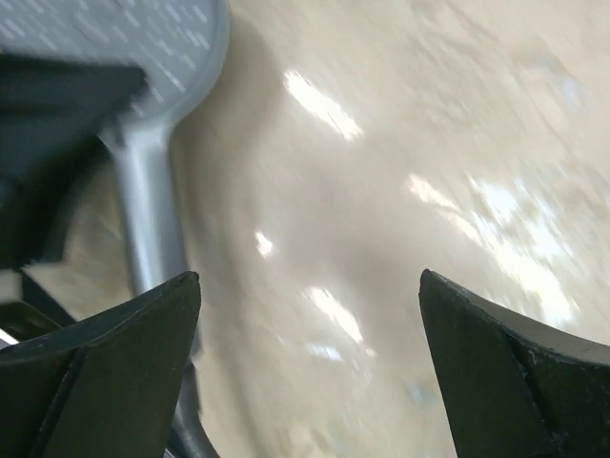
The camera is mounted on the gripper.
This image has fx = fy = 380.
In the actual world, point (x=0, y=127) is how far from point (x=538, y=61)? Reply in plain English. The distance from point (x=0, y=127) to point (x=538, y=61) is 29.0 cm.
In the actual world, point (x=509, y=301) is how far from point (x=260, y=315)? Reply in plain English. The distance from point (x=509, y=301) to point (x=260, y=315) is 16.5 cm.
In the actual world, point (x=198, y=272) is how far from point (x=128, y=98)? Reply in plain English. The distance from point (x=198, y=272) to point (x=128, y=98) is 12.8 cm.
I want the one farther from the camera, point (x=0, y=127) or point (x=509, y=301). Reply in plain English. Ranking point (x=0, y=127) and point (x=509, y=301) by depth, the farther comes out as point (x=509, y=301).
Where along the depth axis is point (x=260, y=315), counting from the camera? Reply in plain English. The camera is separated from point (x=260, y=315) by 26.7 cm.
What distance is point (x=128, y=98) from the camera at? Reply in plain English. Point (x=128, y=98) appears at a camera distance of 19.1 cm.
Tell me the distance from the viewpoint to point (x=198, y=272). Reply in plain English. From where the picture was taken, point (x=198, y=272) is about 27.3 cm away.
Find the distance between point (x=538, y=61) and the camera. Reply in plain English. The distance between the lens and point (x=538, y=61) is 22.5 cm.
